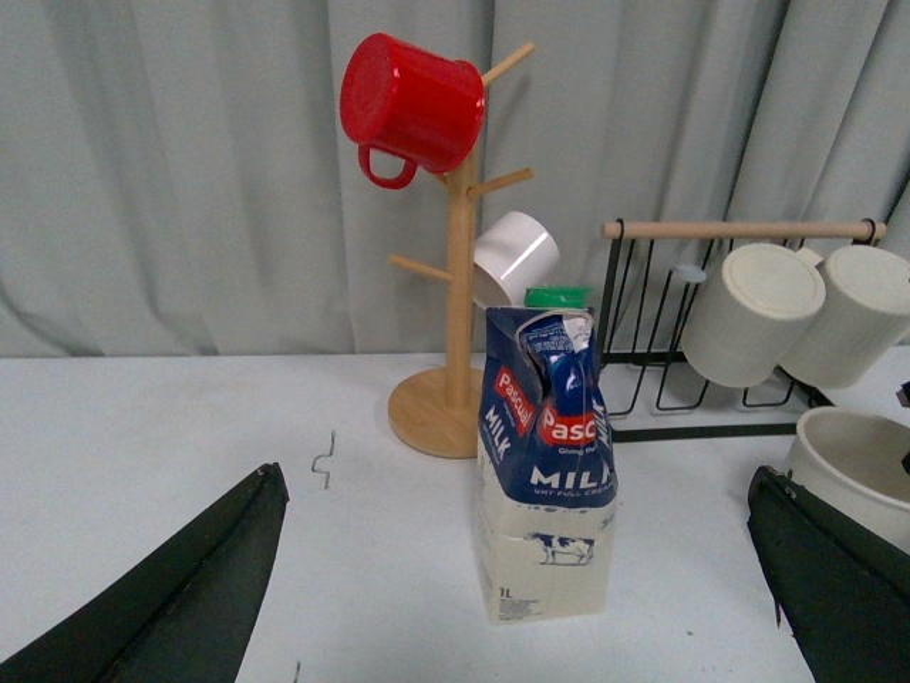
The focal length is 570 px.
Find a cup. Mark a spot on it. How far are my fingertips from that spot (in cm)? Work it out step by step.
Where the fingertips would meet: pixel (505, 470), depth: about 10.2 cm
Cup: pixel (413, 103), depth: about 33.3 cm
Forward = object depth - fingertip depth = 33.3 - 10.2 = 23.1 cm
Right of the fingertips: about -3.4 cm
Down from the fingertips: about -16.7 cm
Straight-line distance = sqrt(forward^2 + right^2 + down^2) = sqrt(23.1^2 + (-3.4)^2 + (-16.7)^2) = 28.7 cm
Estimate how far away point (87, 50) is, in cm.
42.1
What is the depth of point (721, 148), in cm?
50.2
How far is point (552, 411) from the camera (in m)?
0.253
